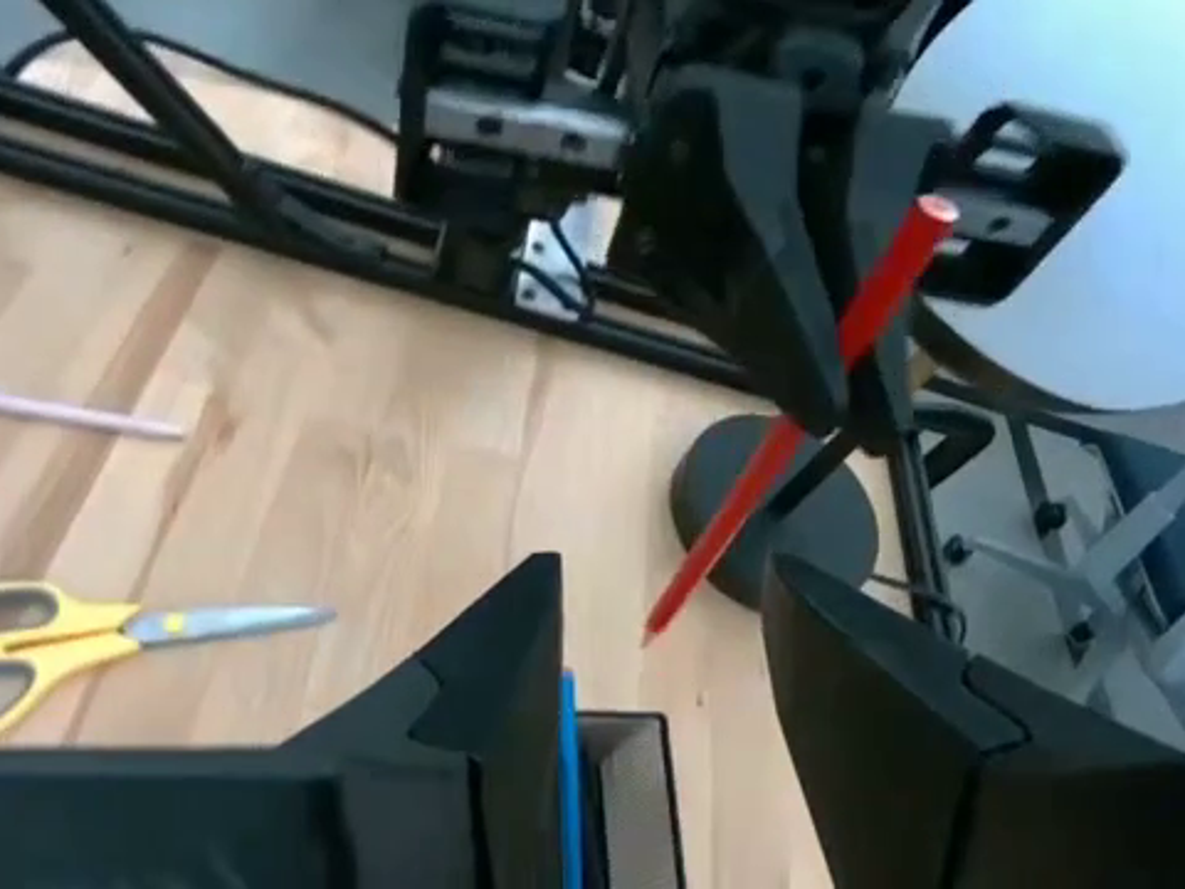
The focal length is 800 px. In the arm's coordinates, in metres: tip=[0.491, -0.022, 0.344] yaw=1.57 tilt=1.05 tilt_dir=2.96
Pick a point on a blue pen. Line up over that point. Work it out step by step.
Blue pen: at (573, 828)
Going straight down, the gripper lands: below the image
Gap right in the image: about 0.070 m
Gap up in the image: about 0.029 m
Image right, in the arm's axes = (cos(yaw), sin(yaw)) = (cos(1.57), sin(1.57)) = (0.001, 1.000)
Image up, in the arm's axes = (-sin(yaw), cos(yaw)) = (-1.000, 0.001)
Move = gap right * image right + gap up * image up = 0.070 * (0.001, 1.000) + 0.029 * (-1.000, 0.001) = (-0.029, 0.070) m
New position = tip + move = (0.491, -0.022) + (-0.029, 0.070) = (0.462, 0.048) m
Length of the move = sqrt((-0.029)^2 + 0.070^2) = 0.076 m
Lined up to begin with (within 0.02 m)? 0.076 >= 0.02, so no
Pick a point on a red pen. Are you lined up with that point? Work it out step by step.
Red pen: at (887, 282)
Going straight down, the gripper lands: below the image
Gap right in the image: about 0.044 m
Gap up in the image: about 0.062 m
Image right, in the arm's axes = (cos(yaw), sin(yaw)) = (cos(1.57), sin(1.57)) = (0.001, 1.000)
Image up, in the arm's axes = (-sin(yaw), cos(yaw)) = (-1.000, 0.001)
Move = gap right * image right + gap up * image up = 0.044 * (0.001, 1.000) + 0.062 * (-1.000, 0.001) = (-0.062, 0.044) m
New position = tip + move = (0.491, -0.022) + (-0.062, 0.044) = (0.429, 0.022) m
Length of the move = sqrt((-0.062)^2 + 0.044^2) = 0.076 m
Lined up (within 0.02 m)? 0.076 >= 0.02, so no
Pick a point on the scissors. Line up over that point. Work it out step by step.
Scissors: at (11, 638)
Going straight down, the gripper lands: below the image
Gap right in the image: about -0.192 m
Gap up in the image: about 0.108 m
Image right, in the arm's axes = (cos(yaw), sin(yaw)) = (cos(1.57), sin(1.57)) = (0.001, 1.000)
Image up, in the arm's axes = (-sin(yaw), cos(yaw)) = (-1.000, 0.001)
Move = gap right * image right + gap up * image up = -0.192 * (0.001, 1.000) + 0.108 * (-1.000, 0.001) = (-0.108, -0.192) m
New position = tip + move = (0.491, -0.022) + (-0.108, -0.192) = (0.383, -0.214) m
Length of the move = sqrt((-0.108)^2 + (-0.192)^2) = 0.220 m
Lined up to begin with (within 0.02 m)? 0.220 >= 0.02, so no
